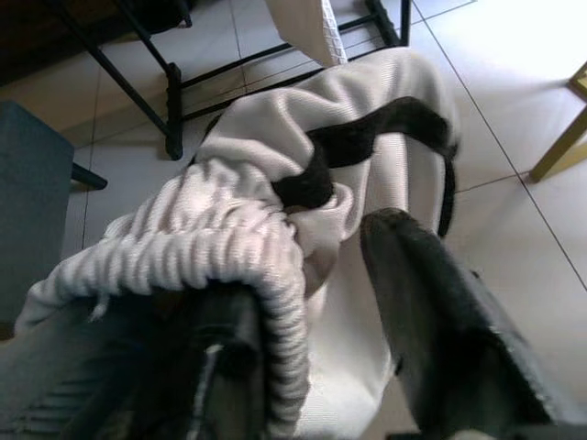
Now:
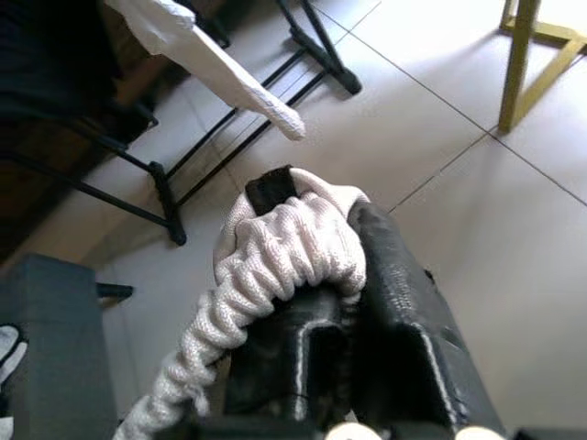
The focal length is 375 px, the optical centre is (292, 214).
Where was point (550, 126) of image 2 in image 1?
[578, 193]
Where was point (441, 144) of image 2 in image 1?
[471, 167]
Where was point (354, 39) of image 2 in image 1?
[426, 29]
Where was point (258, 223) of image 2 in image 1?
moved
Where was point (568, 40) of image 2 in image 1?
out of view
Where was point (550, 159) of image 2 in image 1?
[565, 222]
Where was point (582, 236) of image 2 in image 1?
[564, 302]
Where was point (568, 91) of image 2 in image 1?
out of view
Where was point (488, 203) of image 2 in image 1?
[492, 239]
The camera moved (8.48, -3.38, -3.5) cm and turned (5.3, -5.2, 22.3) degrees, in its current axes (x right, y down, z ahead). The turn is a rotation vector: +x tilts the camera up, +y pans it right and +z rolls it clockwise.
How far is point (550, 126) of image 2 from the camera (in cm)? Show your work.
Same point in image 1: (578, 193)
Lens distortion: small
Without the rotation = (578, 193) rotated by (-5.3, 5.2, -22.3) degrees = (605, 106)
Parallax in x = 605 - 550 = 55 px
Pixels from centre = 605 - 292 = 313 px
Depth = (focal length * move right - pixels from centre * move ahead) / parallax = (375 * 8.48 - 313 * (-3.5)) / 55 = (3180 - (-1095.5)) / 55 = 4275.5 / 55 = 77.7 cm
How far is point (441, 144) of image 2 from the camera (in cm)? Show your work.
Same point in image 1: (471, 167)
Lens distortion: small
Without the rotation = (471, 167) rotated by (-5.3, 5.2, -22.3) degrees = (485, 127)
Parallax in x = 485 - 441 = 44 px
Pixels from centre = 485 - 292 = 193 px
Depth = (focal length * move right - pixels from centre * move ahead) / parallax = (375 * 8.48 - 193 * (-3.5)) / 44 = (3180 - (-675.5)) / 44 = 3855.5 / 44 = 87.6 cm
